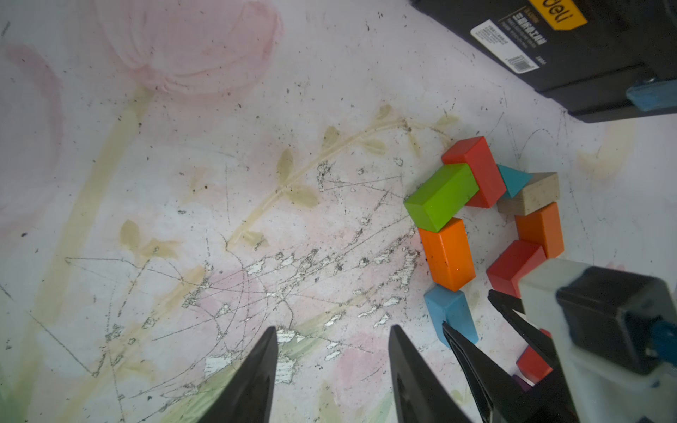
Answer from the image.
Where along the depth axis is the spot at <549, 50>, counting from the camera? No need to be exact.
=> 22 centimeters
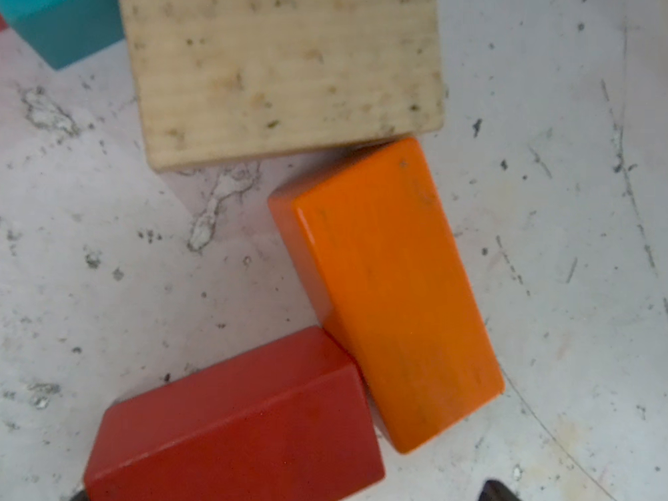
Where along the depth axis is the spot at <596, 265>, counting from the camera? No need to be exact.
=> 15 centimeters
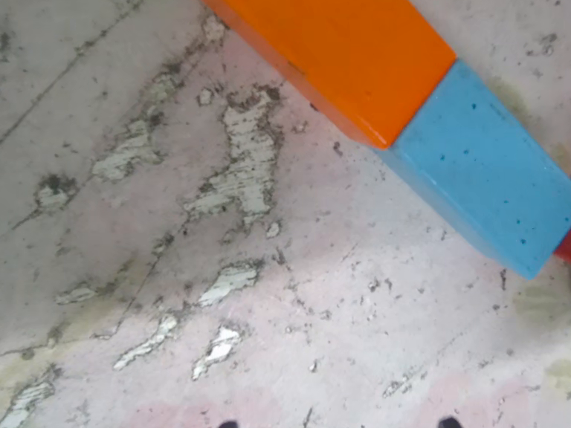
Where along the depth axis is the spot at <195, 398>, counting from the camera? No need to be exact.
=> 16 centimeters
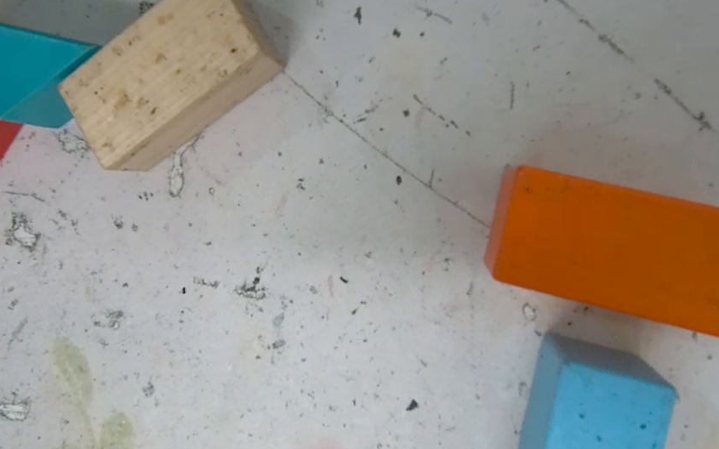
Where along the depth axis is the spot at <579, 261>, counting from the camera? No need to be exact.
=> 15 centimeters
